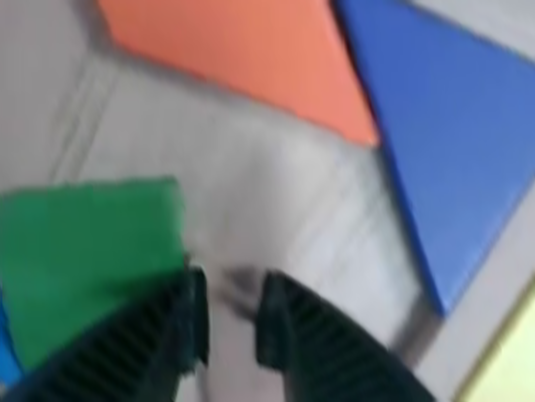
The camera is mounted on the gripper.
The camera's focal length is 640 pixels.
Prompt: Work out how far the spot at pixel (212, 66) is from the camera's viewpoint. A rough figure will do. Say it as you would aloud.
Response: eleven centimetres

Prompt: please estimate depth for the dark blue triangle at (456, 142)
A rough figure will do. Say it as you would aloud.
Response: eleven centimetres

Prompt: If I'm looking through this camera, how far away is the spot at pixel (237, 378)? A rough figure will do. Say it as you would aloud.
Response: thirteen centimetres

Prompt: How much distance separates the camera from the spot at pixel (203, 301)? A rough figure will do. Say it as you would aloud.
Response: twelve centimetres

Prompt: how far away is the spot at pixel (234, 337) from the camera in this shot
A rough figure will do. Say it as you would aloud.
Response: thirteen centimetres

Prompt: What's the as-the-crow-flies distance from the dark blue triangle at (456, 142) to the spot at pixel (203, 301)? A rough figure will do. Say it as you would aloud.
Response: five centimetres

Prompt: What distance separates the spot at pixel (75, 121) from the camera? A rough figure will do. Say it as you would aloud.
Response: twelve centimetres

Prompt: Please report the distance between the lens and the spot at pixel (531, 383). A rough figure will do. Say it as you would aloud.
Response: thirteen centimetres

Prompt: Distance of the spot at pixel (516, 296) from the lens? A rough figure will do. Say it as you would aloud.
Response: twelve centimetres

